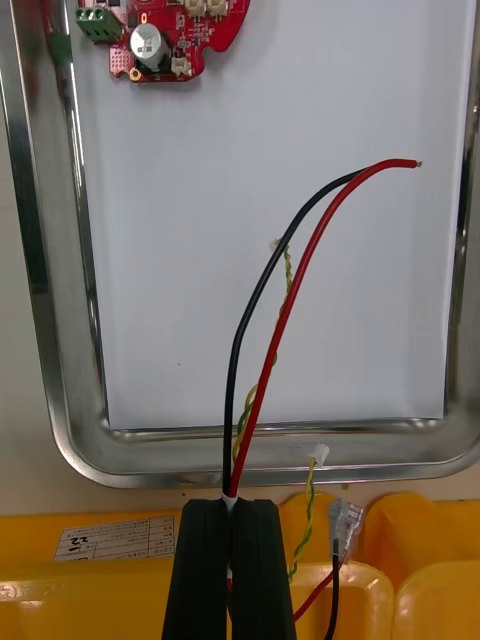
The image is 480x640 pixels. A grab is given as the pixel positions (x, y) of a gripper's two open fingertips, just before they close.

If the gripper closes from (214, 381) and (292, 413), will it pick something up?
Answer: Yes

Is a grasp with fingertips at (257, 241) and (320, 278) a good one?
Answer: Yes

